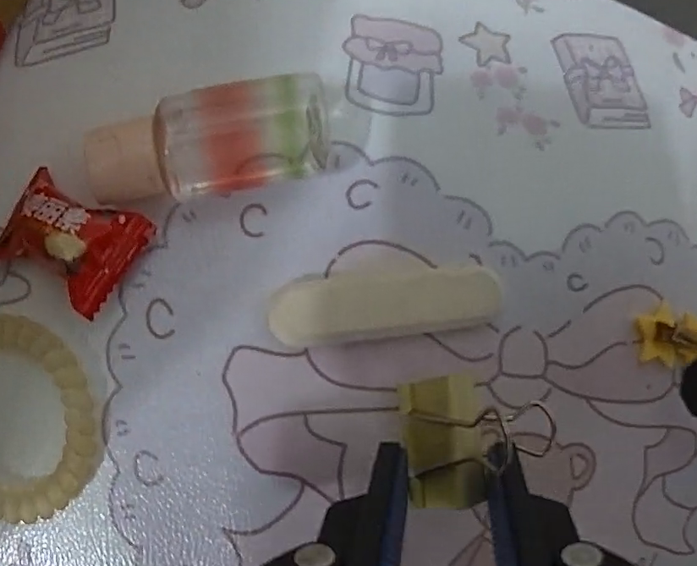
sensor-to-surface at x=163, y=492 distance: 119 millimetres
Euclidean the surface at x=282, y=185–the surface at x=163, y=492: 85 millimetres
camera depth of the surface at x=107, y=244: 116 millimetres
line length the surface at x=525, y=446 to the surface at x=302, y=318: 72 millimetres
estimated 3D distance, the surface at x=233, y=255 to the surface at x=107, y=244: 33 millimetres
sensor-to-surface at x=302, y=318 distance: 130 millimetres
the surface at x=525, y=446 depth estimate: 136 millimetres
